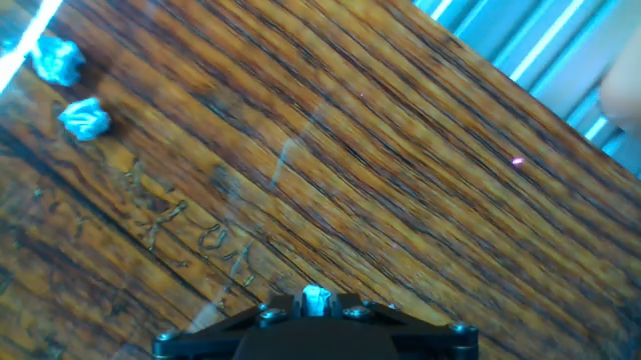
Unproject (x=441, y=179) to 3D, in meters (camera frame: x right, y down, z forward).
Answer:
(0.097, 0.003, 0.374)

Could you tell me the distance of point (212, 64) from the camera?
0.362 meters

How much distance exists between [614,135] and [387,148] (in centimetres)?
18.4

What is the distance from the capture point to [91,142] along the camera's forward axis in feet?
1.223

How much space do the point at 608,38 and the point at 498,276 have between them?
0.688 ft

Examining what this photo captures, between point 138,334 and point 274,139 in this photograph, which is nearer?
point 274,139

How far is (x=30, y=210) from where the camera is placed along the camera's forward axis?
38.2 centimetres

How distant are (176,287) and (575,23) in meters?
0.390

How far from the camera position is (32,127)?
371 mm

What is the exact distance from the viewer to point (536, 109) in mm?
364

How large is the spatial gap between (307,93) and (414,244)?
0.155 metres

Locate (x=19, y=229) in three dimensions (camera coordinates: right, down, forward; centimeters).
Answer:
(-25.8, 4.5, 38.5)

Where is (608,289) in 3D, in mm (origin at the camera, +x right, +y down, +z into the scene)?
(244, 97, 388)

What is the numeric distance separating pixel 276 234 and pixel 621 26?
320mm

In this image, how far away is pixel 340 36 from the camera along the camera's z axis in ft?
1.169

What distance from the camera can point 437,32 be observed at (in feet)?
1.167

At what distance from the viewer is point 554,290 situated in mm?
389

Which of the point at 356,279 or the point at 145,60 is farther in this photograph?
the point at 356,279

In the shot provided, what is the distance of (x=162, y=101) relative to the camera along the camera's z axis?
0.367m

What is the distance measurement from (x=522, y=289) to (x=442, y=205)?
0.335 ft

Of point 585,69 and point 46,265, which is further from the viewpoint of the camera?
point 46,265
